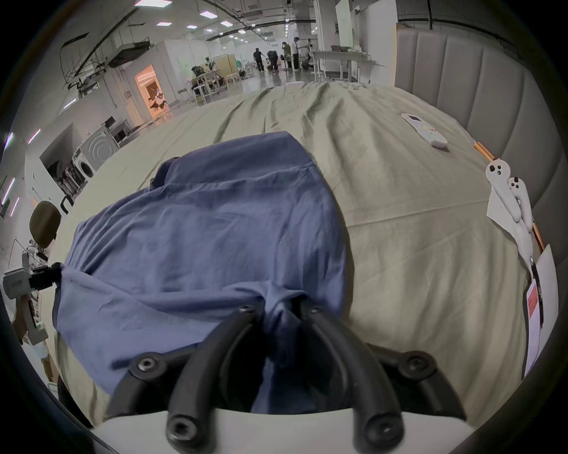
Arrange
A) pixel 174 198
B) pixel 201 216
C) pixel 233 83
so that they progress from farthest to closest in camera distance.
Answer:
pixel 233 83 → pixel 174 198 → pixel 201 216

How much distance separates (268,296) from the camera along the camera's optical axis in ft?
0.317

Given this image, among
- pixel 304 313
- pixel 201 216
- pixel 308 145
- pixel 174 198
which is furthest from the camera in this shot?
pixel 308 145

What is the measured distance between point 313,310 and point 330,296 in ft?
0.097

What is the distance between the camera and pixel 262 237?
13.6 cm

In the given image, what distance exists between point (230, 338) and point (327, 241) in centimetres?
9.2

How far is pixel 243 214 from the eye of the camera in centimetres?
15.3

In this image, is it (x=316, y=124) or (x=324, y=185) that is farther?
(x=316, y=124)

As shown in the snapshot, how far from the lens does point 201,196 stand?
0.176 meters

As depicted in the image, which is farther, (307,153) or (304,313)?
(307,153)

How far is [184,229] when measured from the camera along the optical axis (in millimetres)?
153

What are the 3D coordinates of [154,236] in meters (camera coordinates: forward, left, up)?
(0.154, 0.148, -0.011)

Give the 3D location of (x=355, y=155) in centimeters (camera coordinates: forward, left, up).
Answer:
(19.6, -9.4, 9.5)

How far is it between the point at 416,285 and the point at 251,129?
341mm

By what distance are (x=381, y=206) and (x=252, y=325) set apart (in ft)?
0.493

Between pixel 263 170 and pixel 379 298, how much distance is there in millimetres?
169

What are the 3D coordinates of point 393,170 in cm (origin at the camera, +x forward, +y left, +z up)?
(17.3, -13.5, 7.0)

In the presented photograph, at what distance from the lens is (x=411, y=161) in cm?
18.1

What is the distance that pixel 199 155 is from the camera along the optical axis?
18.6 centimetres

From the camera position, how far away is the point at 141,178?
0.265 meters

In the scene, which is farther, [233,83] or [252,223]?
[233,83]

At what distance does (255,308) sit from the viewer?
86 mm

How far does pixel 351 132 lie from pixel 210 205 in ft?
0.784
